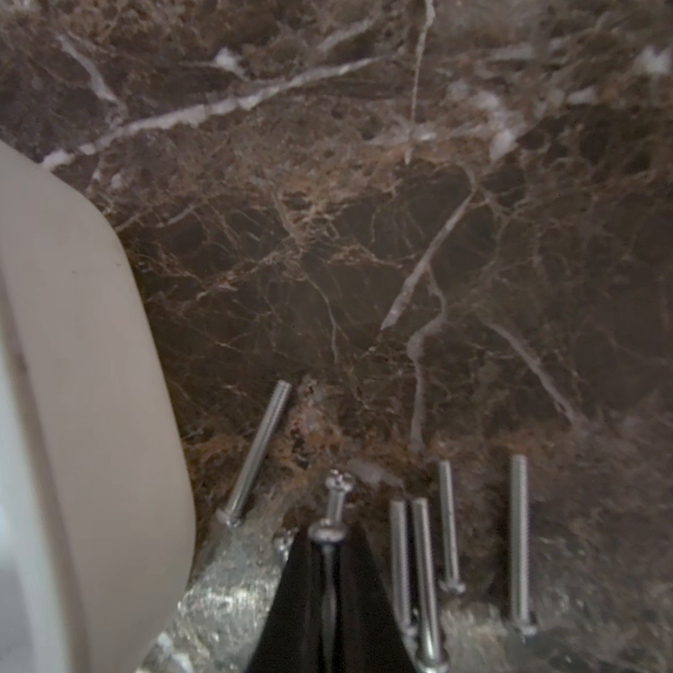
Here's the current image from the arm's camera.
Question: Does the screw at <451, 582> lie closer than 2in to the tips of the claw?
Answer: yes

